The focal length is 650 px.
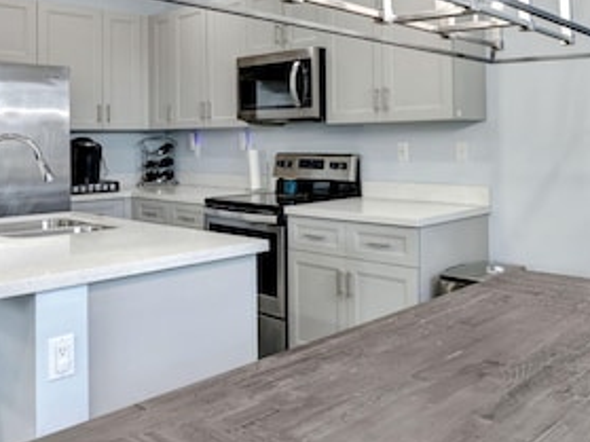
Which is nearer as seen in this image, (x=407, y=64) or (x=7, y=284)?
(x=7, y=284)

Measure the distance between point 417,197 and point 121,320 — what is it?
2.03 meters

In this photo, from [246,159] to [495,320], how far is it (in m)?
3.46

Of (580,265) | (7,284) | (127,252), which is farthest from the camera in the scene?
(580,265)

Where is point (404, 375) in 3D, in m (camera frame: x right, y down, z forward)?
(0.24, 0.33, 1.41)

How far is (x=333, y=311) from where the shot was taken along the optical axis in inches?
136

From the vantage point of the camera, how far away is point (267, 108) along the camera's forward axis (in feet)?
13.8

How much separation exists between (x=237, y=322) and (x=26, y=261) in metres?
0.79

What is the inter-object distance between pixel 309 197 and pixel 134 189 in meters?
2.05

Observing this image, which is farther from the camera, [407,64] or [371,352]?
[407,64]

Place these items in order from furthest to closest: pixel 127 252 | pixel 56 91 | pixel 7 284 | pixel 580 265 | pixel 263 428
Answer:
1. pixel 56 91
2. pixel 580 265
3. pixel 127 252
4. pixel 7 284
5. pixel 263 428

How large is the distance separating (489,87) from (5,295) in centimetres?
250

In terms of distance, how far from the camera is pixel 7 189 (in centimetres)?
420

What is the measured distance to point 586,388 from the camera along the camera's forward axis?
1.29m

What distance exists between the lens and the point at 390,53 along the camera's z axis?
3493 mm

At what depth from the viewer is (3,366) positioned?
7.36ft

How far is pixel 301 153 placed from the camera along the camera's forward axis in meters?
4.51

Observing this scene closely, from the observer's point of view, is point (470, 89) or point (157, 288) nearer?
point (157, 288)

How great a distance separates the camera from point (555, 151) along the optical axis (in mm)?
3102

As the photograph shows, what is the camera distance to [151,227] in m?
2.94

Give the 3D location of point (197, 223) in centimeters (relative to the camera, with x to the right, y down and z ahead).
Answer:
(-60, 0, 440)

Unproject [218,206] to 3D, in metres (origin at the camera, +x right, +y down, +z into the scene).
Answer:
(-0.43, -0.10, 4.07)

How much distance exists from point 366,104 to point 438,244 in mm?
982
